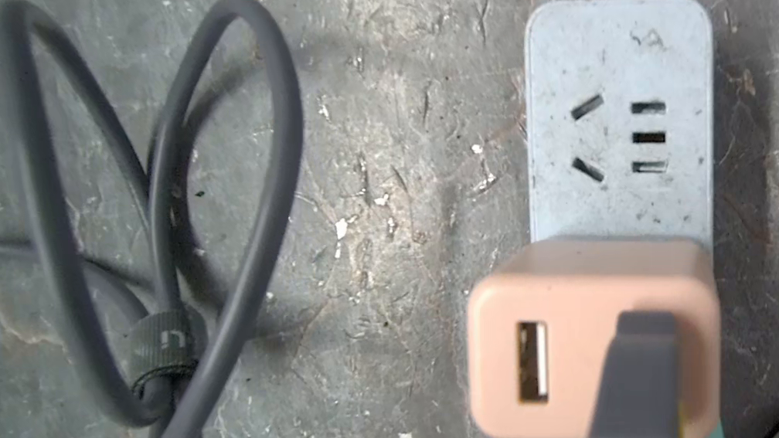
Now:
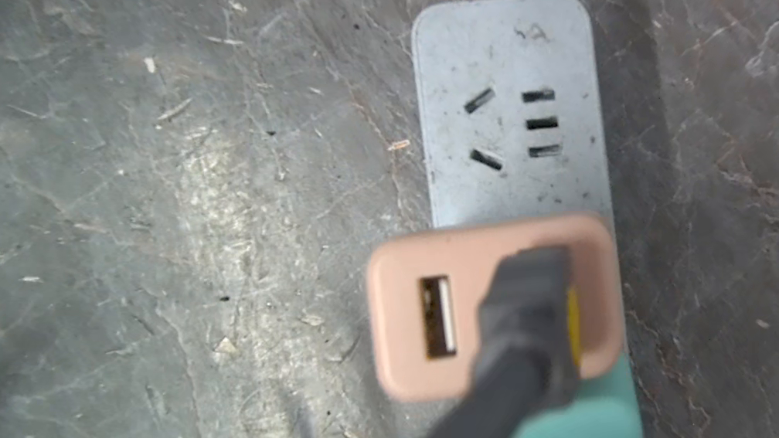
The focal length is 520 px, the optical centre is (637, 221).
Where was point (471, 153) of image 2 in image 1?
moved
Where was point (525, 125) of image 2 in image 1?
moved
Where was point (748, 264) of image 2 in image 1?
out of view
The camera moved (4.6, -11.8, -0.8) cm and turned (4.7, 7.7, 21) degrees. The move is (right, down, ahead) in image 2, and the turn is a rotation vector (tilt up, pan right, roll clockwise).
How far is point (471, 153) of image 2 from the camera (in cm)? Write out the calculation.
In image 1: it moved, so can't triangulate
Estimated depth ~ 12.8 cm
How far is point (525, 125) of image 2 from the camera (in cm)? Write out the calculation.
In image 1: it moved, so can't triangulate
Estimated depth ~ 12.9 cm
